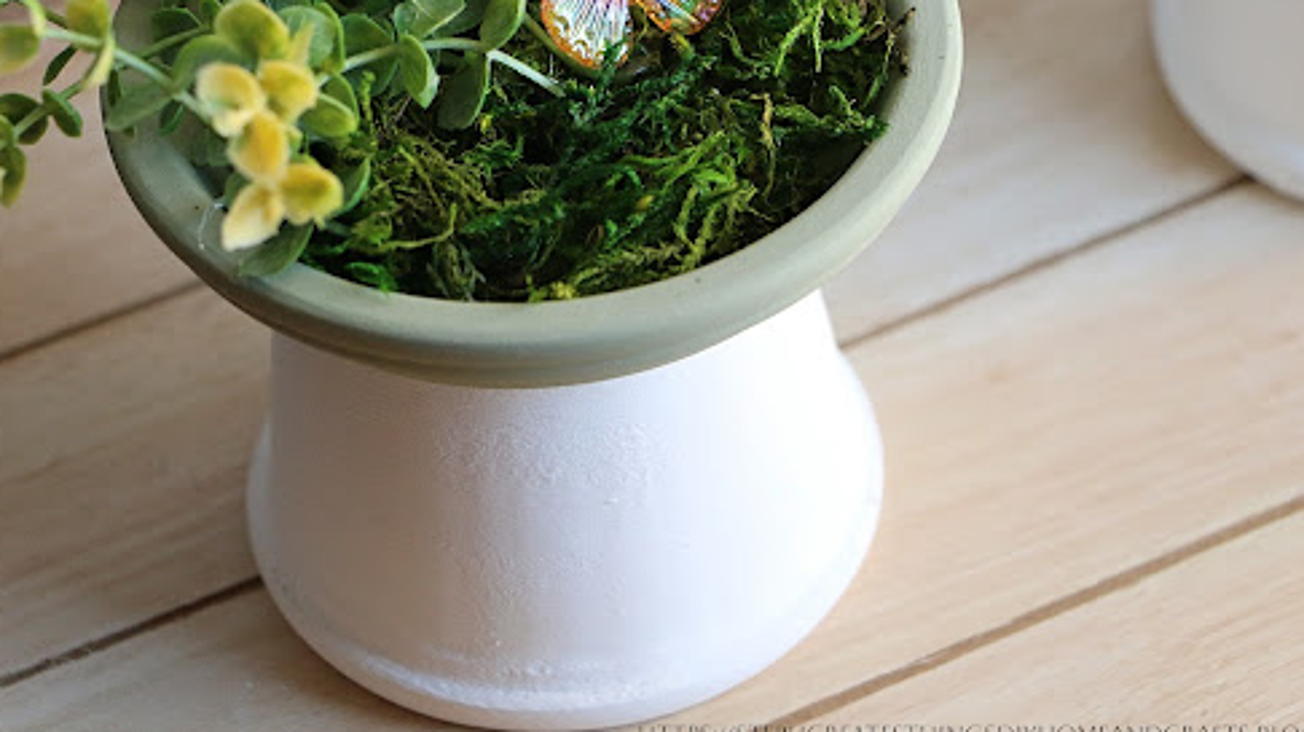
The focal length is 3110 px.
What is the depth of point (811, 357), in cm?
51.2
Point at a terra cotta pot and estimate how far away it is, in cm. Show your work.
Pixel: (578, 424)
Edges: (320, 650), (956, 87)
Apparent span = √((956 - 320)² + (650 - 87)²) = 849 px
Physical span ≈ 13.6 cm
Depth = focal length × physical span / apparent span = 3110 × 13.6 / 849 = 49.8 cm
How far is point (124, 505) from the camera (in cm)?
55.6
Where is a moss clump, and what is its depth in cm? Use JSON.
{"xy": [642, 116], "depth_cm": 47.0}
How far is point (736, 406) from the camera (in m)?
0.494
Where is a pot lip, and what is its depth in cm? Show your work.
Pixel: (623, 309)
Edges: (285, 333), (953, 68)
Apparent span = √((953 - 285)² + (333 - 68)²) = 719 px
Physical span ≈ 10.4 cm
Depth = focal length × physical span / apparent span = 3110 × 10.4 / 719 = 45.0 cm
